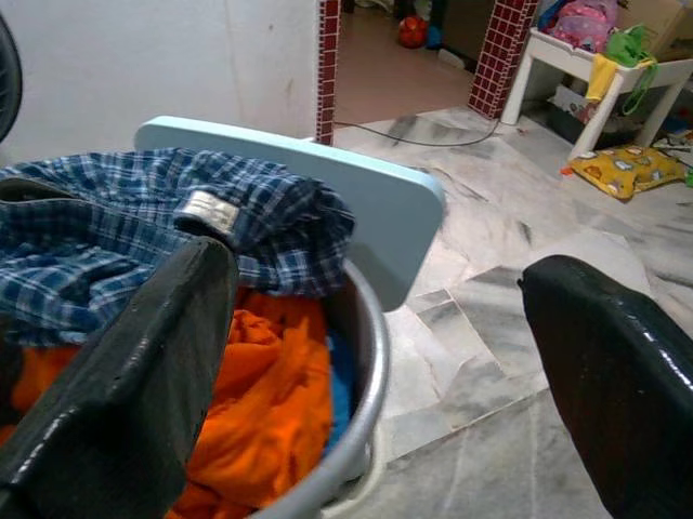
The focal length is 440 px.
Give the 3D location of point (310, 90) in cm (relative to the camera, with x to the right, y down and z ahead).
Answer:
(-11.6, -53.6, 141.6)

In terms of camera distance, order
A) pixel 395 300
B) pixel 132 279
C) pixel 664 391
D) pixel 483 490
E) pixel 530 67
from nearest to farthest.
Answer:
pixel 664 391
pixel 132 279
pixel 395 300
pixel 483 490
pixel 530 67

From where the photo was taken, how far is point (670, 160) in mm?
1610

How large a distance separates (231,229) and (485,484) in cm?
78.5

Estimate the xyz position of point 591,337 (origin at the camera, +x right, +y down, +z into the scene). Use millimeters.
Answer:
(42, 14, 75)

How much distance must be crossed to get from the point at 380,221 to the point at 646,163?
1.557m

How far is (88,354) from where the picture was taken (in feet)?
0.201

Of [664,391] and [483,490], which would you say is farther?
[483,490]

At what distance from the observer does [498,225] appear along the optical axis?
54.66 inches

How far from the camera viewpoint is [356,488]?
1.058 feet

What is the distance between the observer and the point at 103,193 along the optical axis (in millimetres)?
327

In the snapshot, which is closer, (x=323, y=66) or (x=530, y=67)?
(x=323, y=66)

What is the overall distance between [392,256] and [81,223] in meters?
0.301

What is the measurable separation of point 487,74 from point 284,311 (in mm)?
1786

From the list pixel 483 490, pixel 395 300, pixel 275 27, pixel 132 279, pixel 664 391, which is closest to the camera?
pixel 664 391

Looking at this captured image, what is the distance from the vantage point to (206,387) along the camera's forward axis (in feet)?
0.274

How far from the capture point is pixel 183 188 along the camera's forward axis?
342 millimetres

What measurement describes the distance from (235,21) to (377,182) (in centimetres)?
99.9

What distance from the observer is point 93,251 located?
288 millimetres

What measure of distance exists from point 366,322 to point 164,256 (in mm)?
173

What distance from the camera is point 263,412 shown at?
305mm

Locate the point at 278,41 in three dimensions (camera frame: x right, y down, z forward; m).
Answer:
(-0.197, -0.629, 1.282)

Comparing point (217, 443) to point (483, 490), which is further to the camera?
point (483, 490)
